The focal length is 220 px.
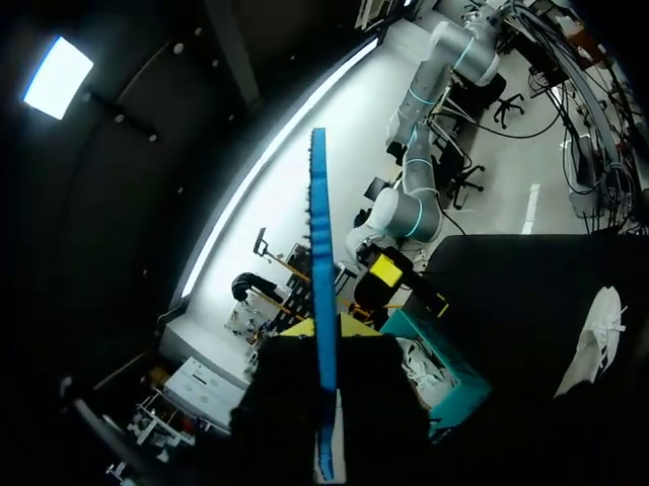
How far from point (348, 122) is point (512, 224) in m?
2.856

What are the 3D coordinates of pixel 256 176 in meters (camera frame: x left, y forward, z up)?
(1.151, 3.118, 0.961)

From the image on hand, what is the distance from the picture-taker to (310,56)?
2.844m

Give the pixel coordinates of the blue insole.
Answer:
(319,254)

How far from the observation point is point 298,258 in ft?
9.284

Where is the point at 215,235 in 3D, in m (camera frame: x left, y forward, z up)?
(1.687, 2.846, 0.036)

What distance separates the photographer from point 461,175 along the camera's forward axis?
2192 millimetres

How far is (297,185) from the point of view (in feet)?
10.359

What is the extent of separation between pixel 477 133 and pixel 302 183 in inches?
117.87

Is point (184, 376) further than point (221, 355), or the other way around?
point (221, 355)

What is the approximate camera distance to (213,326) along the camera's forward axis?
3.120 m

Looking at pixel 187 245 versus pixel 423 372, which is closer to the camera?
pixel 423 372

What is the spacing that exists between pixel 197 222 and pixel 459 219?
3.621 m

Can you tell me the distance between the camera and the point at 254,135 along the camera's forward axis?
9.498ft

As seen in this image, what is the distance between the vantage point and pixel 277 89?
9.480 feet

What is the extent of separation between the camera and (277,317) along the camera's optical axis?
2728 mm

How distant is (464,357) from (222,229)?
3.446 metres

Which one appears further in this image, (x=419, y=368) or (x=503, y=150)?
(x=503, y=150)
